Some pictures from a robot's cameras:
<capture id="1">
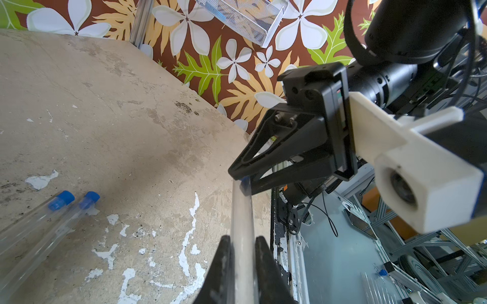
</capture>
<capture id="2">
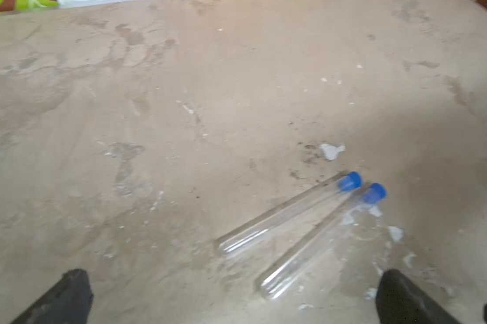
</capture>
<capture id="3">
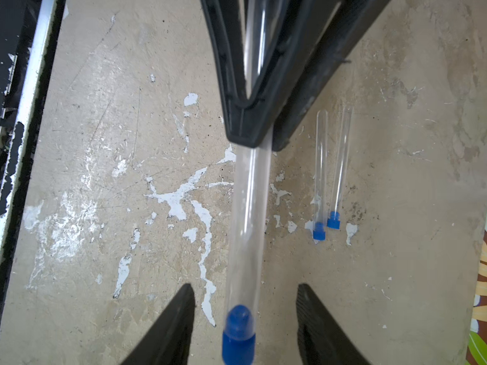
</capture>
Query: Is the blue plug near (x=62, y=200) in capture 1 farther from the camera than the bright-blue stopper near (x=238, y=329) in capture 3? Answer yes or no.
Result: Yes.
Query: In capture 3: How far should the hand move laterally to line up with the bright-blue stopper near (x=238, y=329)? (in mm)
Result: 3 to the left
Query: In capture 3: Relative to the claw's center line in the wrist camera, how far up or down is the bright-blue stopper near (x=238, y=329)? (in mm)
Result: 7 down
